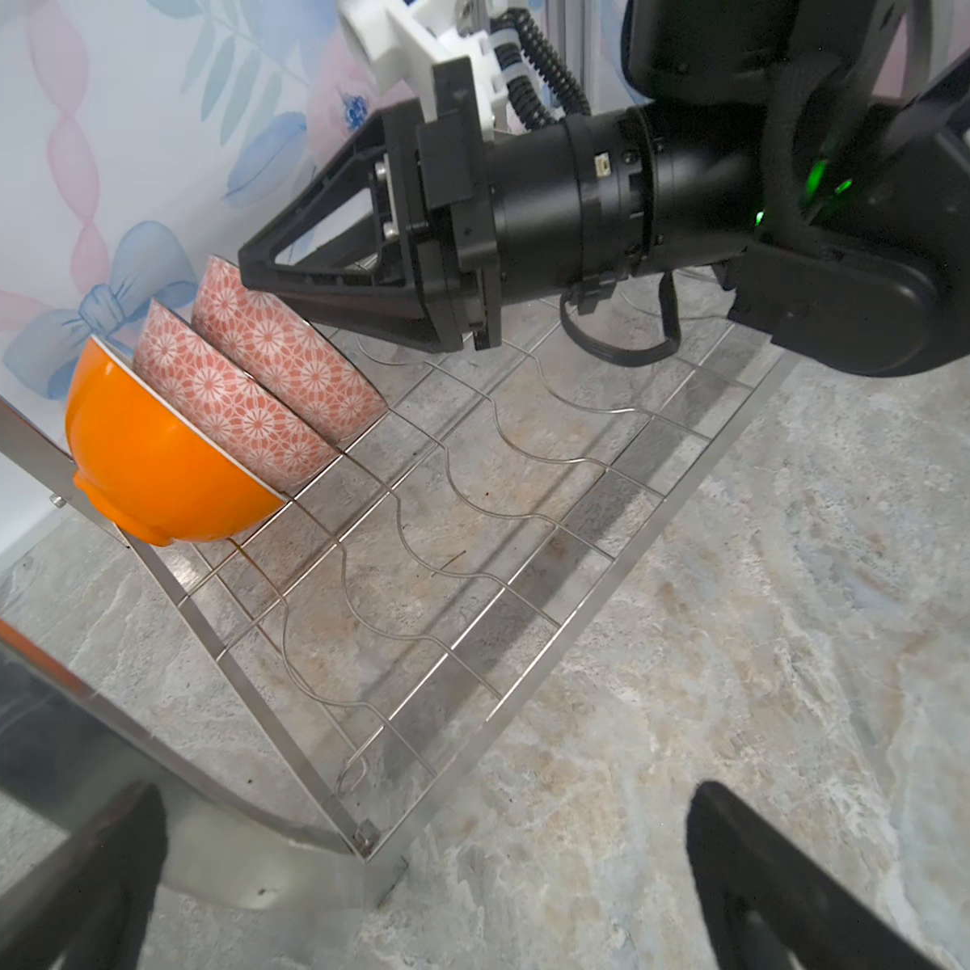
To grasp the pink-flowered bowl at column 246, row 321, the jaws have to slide left.
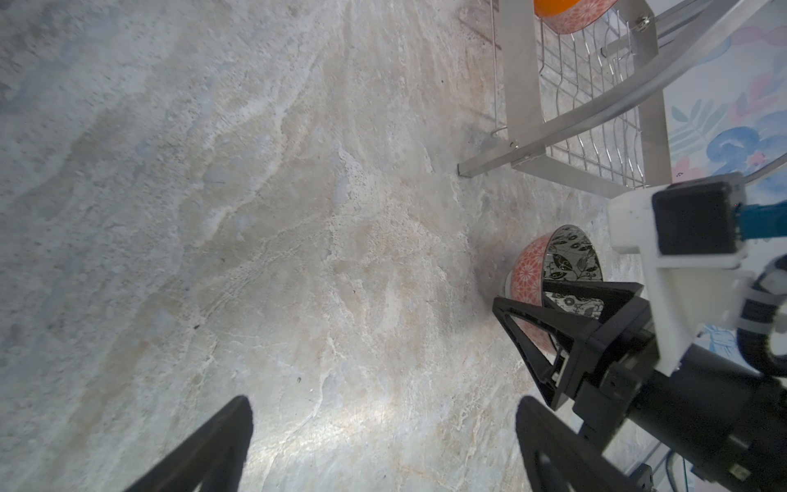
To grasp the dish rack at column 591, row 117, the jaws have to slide right.
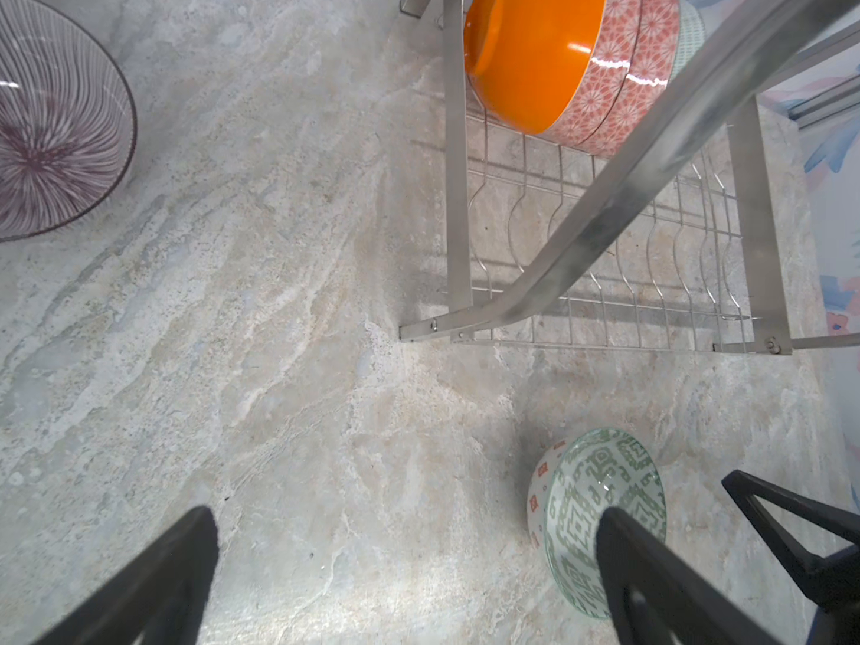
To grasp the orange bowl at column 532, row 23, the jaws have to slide right.
